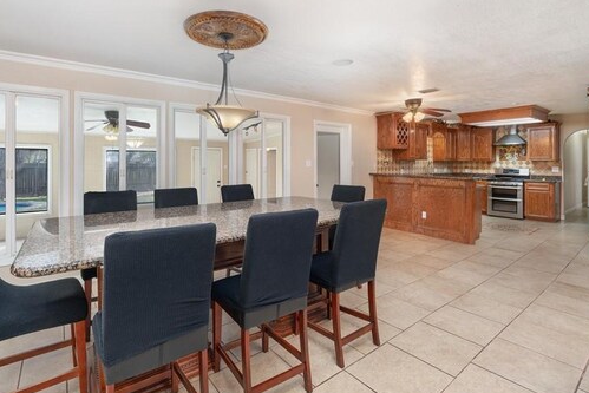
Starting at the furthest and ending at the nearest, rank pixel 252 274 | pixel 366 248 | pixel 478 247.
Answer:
pixel 478 247 > pixel 366 248 > pixel 252 274

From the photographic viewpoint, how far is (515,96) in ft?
17.2

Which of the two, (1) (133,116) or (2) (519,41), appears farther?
(1) (133,116)

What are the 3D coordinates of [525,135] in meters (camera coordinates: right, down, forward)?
(5.13, -1.35, 7.66)

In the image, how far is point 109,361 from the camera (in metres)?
1.08

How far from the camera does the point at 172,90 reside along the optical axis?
3847 millimetres

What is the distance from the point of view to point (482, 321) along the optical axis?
2.61 metres

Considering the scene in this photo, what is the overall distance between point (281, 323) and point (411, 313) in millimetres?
1150

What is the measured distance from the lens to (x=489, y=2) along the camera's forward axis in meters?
2.30

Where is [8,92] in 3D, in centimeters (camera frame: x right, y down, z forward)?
(-277, -100, 281)

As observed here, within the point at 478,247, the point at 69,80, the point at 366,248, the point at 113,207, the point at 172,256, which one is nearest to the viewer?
the point at 172,256

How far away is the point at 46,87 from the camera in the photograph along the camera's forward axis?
2988mm

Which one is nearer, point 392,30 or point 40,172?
point 392,30

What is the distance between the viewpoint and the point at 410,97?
511 centimetres

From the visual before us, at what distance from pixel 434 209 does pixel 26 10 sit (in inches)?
224

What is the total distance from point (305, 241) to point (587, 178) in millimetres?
10748

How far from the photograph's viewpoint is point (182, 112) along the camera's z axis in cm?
409

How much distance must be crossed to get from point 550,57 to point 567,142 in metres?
5.24

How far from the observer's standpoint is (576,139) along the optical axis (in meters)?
8.12

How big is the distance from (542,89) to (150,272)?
5.65 metres

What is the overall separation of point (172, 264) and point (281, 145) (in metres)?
4.23

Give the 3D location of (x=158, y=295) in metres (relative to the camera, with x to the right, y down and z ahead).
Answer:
(-0.53, 0.38, 1.14)
